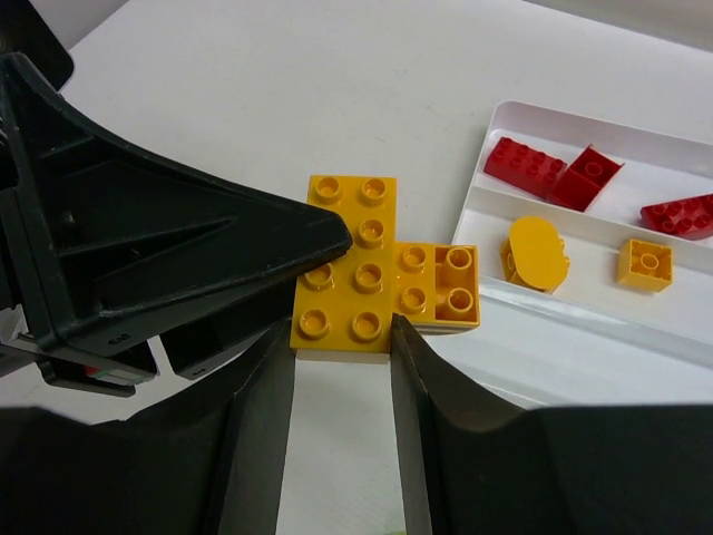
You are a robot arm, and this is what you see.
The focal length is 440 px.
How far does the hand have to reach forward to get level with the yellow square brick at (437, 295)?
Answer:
0.015 meters
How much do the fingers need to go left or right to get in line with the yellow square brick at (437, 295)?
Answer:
Right 0.034 meters
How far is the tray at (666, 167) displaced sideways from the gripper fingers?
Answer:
Right 0.289 meters
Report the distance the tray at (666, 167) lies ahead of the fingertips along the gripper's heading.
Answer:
0.246 meters
